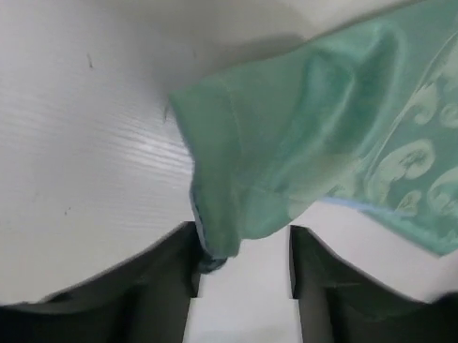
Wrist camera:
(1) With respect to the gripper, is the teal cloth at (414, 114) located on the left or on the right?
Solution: right
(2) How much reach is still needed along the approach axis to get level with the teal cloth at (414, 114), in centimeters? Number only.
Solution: 14.7
